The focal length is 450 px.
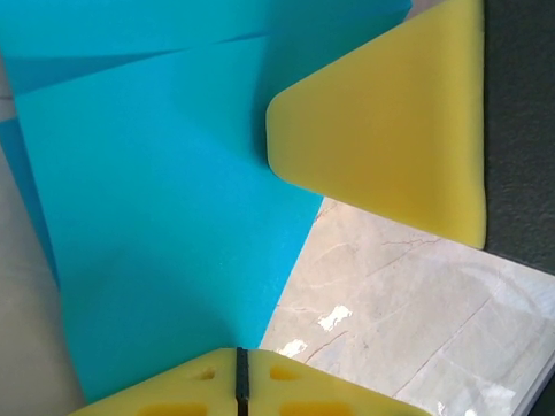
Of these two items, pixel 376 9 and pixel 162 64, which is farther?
pixel 376 9

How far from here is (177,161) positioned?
0.248 ft

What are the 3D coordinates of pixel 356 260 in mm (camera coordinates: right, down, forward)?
(20, 14, 120)

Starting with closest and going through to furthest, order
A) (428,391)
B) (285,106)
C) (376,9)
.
(285,106) < (376,9) < (428,391)

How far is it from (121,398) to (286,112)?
0.179 ft

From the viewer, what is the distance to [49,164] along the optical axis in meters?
0.061

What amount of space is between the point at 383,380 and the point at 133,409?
97mm

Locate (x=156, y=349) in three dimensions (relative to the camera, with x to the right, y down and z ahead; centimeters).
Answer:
(-2.1, 2.5, 7.9)

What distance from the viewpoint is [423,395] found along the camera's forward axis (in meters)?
0.167

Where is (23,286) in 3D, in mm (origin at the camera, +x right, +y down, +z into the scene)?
(-36, 11, 61)

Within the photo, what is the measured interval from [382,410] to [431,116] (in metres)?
0.043

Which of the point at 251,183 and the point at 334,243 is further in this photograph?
the point at 334,243

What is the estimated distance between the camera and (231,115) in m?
0.082

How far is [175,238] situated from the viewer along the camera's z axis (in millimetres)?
78

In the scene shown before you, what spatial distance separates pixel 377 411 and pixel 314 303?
1.77 inches

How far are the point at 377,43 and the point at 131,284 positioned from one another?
0.054 metres

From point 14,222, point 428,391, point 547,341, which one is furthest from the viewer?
point 547,341

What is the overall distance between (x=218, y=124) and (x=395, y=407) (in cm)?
5.4

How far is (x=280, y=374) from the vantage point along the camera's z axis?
0.080 metres

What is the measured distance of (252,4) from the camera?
8.1 centimetres

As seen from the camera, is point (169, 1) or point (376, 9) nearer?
point (169, 1)

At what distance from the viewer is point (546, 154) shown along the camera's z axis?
0.058 meters

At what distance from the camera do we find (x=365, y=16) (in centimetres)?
10.5
